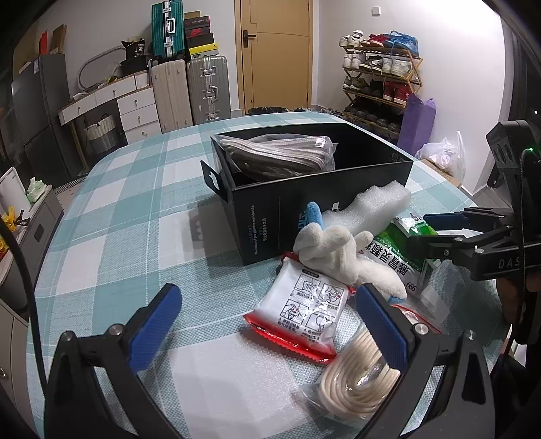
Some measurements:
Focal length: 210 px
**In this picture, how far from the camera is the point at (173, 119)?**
About 60.2 inches.

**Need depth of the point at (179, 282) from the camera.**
About 6.2 inches.

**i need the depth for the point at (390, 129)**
About 48.4 inches.

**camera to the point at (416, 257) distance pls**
About 5.9 inches.

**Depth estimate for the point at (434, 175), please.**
About 11.9 inches.

